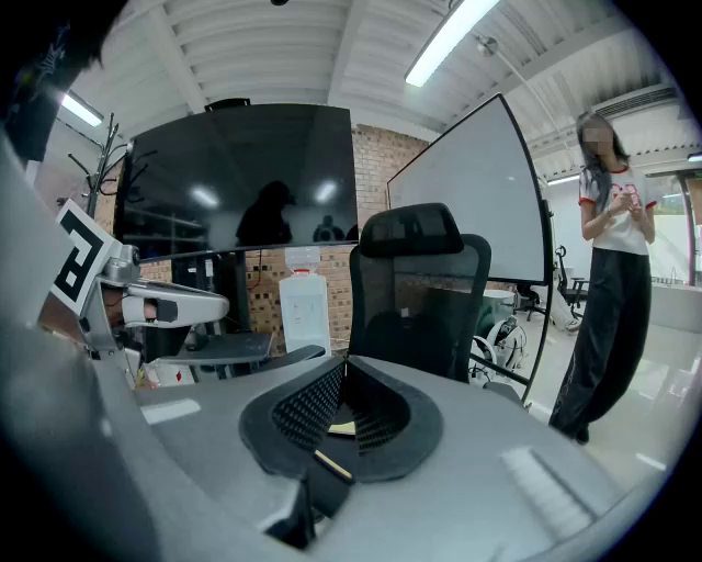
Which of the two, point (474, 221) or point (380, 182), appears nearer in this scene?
point (474, 221)

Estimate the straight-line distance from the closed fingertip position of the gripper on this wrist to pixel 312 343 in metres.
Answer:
1.021

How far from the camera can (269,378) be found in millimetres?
72

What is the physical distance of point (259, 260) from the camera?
1.290 meters

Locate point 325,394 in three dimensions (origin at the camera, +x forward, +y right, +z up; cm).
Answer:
(8.5, -1.4, -6.8)

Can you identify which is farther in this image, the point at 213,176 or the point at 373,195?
the point at 373,195

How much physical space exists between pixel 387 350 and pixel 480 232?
725mm

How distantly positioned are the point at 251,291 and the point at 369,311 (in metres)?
1.105

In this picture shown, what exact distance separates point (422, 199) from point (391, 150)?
2.927 ft

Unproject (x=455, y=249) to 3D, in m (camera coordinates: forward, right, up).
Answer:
(0.468, 0.339, 0.090)

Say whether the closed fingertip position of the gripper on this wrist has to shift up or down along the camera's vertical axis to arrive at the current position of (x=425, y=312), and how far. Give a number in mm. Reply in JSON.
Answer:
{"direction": "down", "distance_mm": 62}

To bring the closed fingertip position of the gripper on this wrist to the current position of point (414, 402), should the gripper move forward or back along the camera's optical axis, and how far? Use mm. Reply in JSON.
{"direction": "back", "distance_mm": 50}

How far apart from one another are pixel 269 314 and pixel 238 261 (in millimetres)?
809

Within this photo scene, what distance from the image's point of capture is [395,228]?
0.578 metres

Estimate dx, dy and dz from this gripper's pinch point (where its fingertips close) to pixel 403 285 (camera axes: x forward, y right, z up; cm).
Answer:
(47.0, 20.2, 2.6)

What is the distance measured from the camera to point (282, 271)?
4.406 ft

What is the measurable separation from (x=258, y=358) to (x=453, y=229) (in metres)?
0.807

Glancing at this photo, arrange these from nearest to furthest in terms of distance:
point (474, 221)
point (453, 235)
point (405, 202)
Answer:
point (453, 235) < point (474, 221) < point (405, 202)

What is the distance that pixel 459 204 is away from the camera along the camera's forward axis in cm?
78.2

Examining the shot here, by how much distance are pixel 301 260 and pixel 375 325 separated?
0.668 meters

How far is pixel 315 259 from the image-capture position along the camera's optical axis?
1.085m

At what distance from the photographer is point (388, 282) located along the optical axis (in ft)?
1.992

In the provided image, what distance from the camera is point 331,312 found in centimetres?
143.5

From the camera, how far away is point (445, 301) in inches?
19.24

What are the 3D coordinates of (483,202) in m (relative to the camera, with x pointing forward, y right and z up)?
(0.640, 0.659, 0.371)

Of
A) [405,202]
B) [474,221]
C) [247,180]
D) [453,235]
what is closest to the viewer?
[453,235]

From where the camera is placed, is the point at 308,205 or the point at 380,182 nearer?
the point at 308,205
